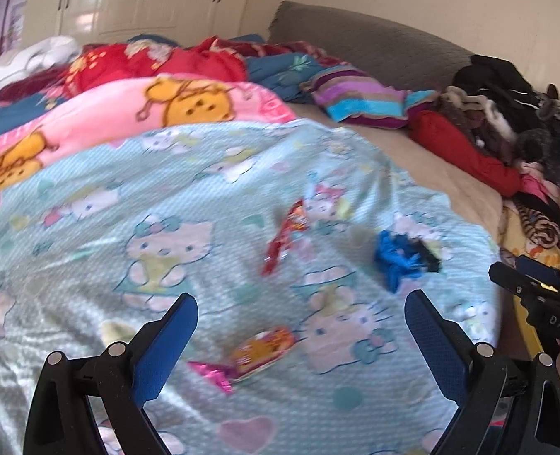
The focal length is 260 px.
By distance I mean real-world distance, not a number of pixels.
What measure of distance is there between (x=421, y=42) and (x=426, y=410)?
181.6 cm

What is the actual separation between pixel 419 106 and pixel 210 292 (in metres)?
0.98

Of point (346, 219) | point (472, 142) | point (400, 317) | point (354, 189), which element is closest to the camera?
point (400, 317)

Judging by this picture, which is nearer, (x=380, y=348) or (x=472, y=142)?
(x=380, y=348)

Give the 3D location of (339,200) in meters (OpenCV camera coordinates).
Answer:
(0.087, -0.040, 0.366)

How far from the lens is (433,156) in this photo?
0.75 m

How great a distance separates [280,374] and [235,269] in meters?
0.11

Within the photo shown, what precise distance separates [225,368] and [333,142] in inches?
19.90

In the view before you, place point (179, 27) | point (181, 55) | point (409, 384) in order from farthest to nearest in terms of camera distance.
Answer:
1. point (179, 27)
2. point (181, 55)
3. point (409, 384)

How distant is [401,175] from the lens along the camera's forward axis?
512mm

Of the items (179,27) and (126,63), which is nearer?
(126,63)

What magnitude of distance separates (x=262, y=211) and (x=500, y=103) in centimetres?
112.2

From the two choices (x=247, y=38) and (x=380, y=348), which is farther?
(x=247, y=38)

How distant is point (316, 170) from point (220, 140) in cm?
17.9

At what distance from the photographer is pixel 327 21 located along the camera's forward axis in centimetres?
145.1

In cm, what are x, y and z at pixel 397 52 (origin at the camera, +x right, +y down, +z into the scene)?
(73.1, -113.3, 123.1)

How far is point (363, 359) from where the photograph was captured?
0.613ft

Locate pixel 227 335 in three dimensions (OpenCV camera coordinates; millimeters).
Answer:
(-43, 86, 189)

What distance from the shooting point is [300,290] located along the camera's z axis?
23.7 cm

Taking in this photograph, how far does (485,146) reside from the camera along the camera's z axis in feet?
2.52

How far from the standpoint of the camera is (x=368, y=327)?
216 mm

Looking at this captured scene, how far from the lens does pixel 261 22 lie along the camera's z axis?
2.06m

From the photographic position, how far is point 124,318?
0.17m
